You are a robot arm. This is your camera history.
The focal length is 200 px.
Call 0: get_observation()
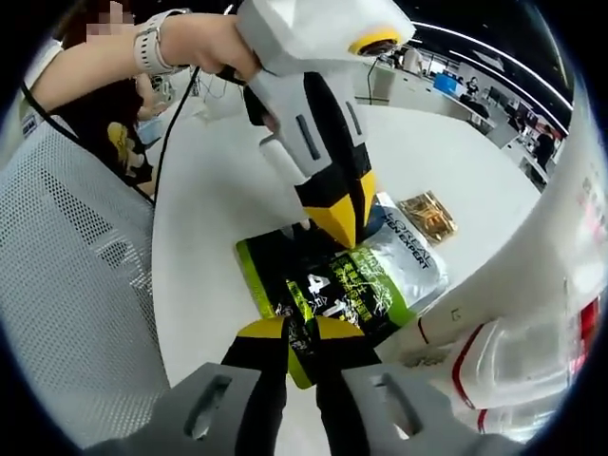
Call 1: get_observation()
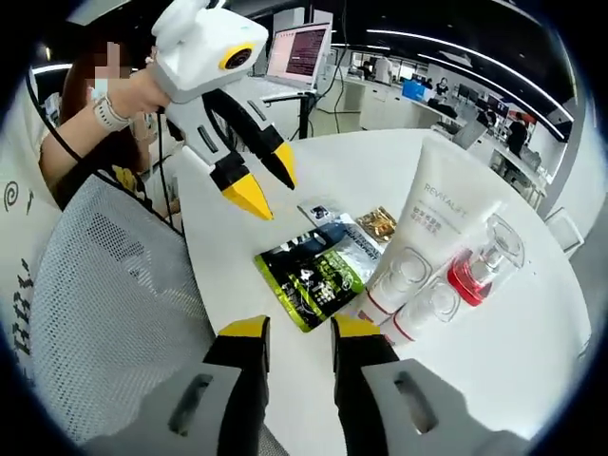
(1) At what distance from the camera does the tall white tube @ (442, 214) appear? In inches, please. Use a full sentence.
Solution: From the viewpoint of this photo, the tall white tube @ (442, 214) is 4.0 inches away.
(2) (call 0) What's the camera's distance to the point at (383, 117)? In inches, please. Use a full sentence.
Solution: Along the camera's viewing axis, the point at (383, 117) is 15.0 inches out.
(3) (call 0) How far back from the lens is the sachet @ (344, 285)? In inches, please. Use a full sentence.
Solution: The estimated depth of the sachet @ (344, 285) from the camera is 5.4 inches.
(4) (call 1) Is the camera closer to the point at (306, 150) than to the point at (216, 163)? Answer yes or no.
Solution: No.
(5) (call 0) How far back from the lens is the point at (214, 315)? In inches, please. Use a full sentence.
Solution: The picture puts the point at (214, 315) at a depth of 4.7 inches.
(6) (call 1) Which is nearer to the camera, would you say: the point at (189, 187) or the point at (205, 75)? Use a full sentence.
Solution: Checking the point at (189, 187) against the point at (205, 75), the one with less depth is the point at (205, 75).
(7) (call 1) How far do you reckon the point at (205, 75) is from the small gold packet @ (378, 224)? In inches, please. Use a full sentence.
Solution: A straight line from the point at (205, 75) to the small gold packet @ (378, 224) would be 11.9 inches long.
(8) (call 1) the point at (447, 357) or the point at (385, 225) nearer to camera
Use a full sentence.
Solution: Comparing how far the point at (447, 357) and the point at (385, 225) are from the camera, the nearer is the point at (447, 357).
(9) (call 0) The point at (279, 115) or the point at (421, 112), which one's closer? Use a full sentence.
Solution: Between the point at (421, 112) and the point at (279, 115), the lens is nearest to the point at (279, 115).
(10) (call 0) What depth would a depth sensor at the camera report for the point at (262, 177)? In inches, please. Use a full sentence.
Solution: The point at (262, 177) has a depth from the camera of 8.3 inches.
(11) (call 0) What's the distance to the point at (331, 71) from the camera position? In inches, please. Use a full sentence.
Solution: Along the camera's viewing axis, the point at (331, 71) is 3.9 inches out.
